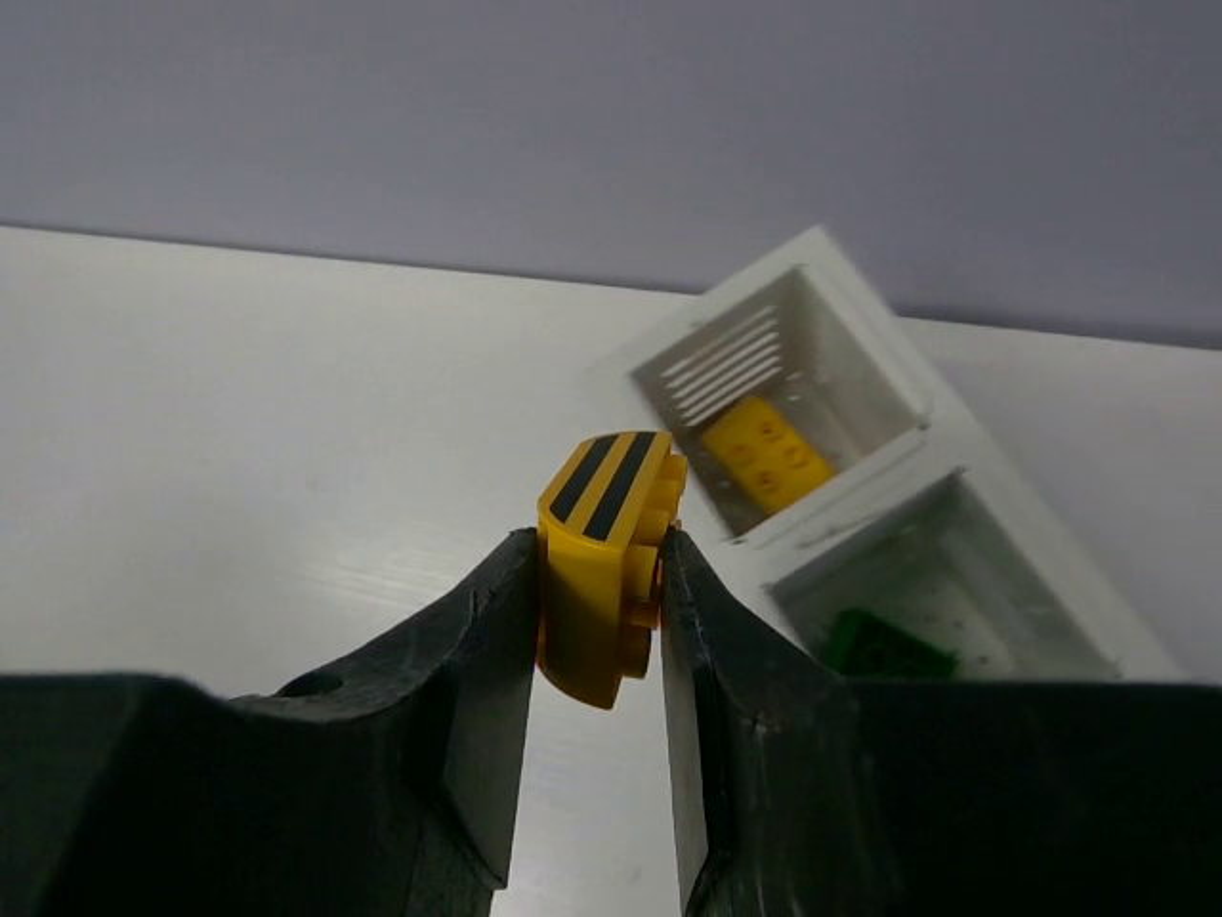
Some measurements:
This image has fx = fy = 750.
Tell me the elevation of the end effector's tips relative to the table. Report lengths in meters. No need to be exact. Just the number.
0.24

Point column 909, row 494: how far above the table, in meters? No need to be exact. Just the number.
0.13

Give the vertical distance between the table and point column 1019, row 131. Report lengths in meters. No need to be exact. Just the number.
0.14

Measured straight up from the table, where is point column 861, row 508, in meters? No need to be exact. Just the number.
0.13

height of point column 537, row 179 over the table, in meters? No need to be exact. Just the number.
0.09

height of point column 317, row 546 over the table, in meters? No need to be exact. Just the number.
0.00

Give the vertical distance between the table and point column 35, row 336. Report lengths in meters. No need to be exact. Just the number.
0.00

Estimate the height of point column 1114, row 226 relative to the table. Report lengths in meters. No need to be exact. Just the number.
0.09

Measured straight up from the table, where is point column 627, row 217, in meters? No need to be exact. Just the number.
0.07

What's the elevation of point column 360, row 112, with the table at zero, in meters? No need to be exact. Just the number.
0.13

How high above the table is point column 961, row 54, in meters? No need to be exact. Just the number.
0.17

